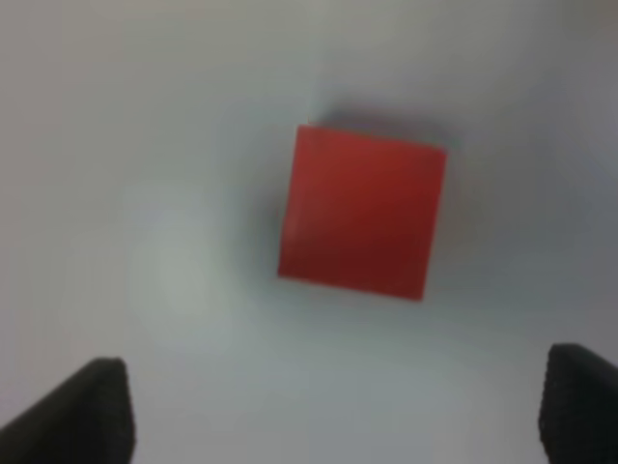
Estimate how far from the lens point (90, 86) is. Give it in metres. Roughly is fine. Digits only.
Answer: 0.19
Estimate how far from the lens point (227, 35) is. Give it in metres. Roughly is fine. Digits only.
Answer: 0.19
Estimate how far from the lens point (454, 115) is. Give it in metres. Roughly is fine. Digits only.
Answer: 0.19
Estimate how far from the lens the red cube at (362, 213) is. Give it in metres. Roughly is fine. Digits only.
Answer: 0.15
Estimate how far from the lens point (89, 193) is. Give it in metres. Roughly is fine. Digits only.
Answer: 0.20
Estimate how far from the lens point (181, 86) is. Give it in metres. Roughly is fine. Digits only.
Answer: 0.19
